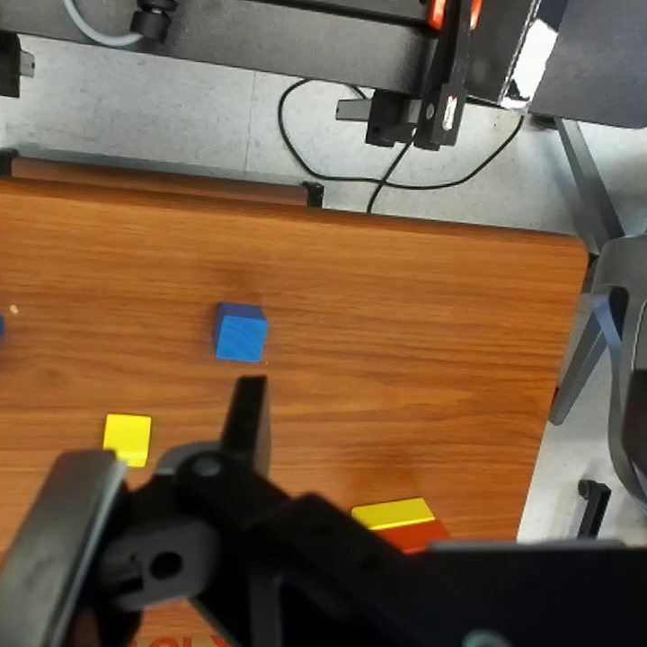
Question: Splitting the picture with one vertical line so the plain orange block at [429, 528] and the blue cube at [241, 322] land on different sides, which side gets the blue cube at [241, 322]: left or right?
Answer: left

Question: After rotating the picture half a turn, is the blue cube at [241, 322] on the left or right of the plain orange block at [429, 528]?
Answer: right

